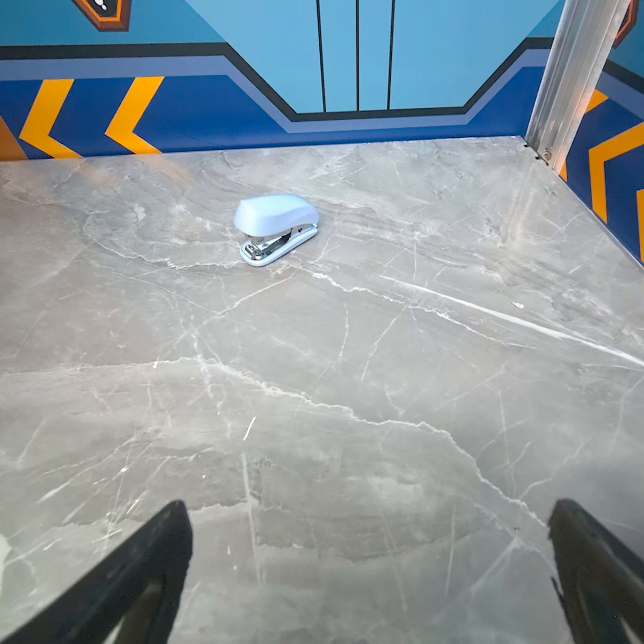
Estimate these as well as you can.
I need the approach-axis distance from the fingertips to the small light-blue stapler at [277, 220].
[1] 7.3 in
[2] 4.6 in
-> 1
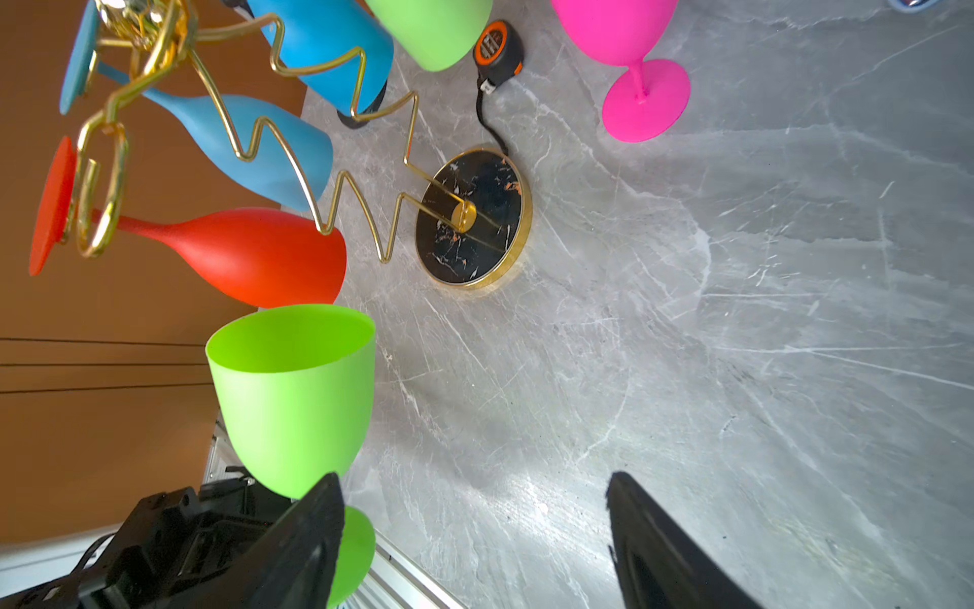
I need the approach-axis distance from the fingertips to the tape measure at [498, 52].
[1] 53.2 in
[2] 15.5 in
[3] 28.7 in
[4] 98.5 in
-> 2
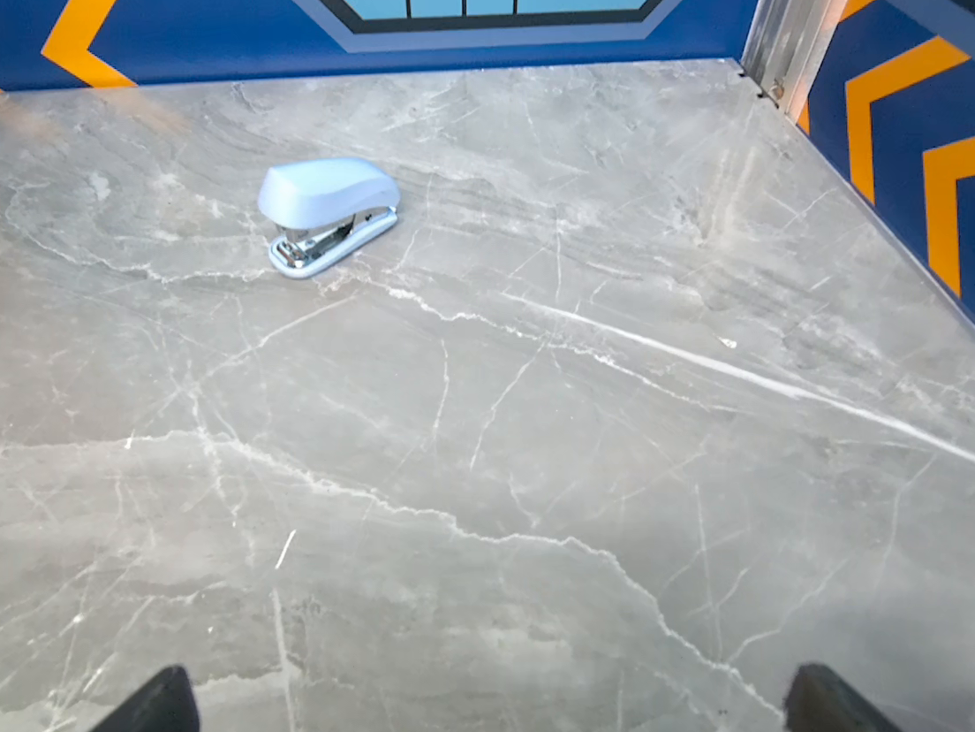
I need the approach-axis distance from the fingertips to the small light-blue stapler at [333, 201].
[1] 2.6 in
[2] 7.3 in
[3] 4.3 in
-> 2
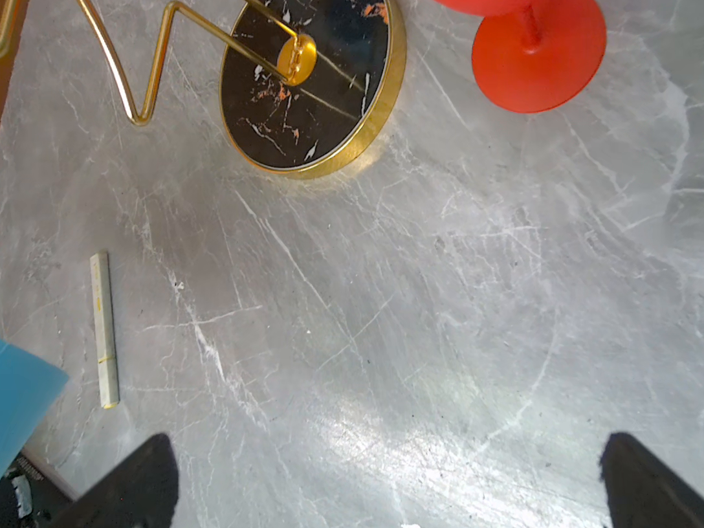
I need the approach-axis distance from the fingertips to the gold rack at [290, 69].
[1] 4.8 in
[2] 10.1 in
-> 2
